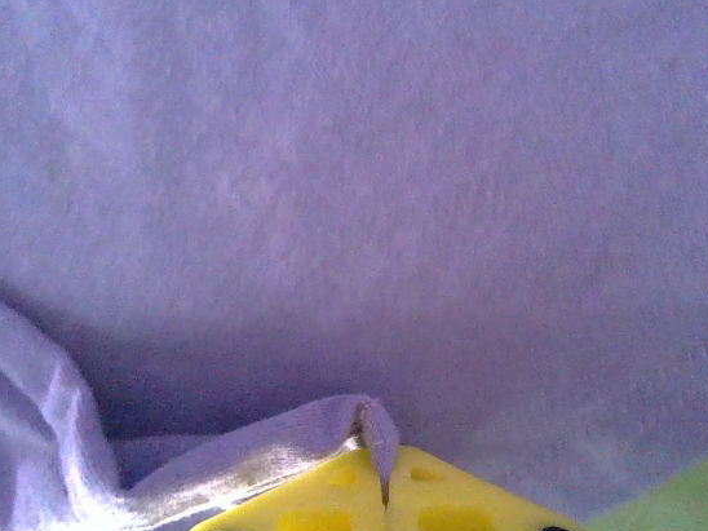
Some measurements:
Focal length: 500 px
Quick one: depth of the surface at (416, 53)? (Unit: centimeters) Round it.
7 cm
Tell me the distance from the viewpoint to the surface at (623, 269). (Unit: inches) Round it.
3 in
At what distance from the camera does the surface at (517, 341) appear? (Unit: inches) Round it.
4 in
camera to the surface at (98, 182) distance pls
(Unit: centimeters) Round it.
8 cm
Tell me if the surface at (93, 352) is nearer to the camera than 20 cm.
yes
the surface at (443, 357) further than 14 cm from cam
no
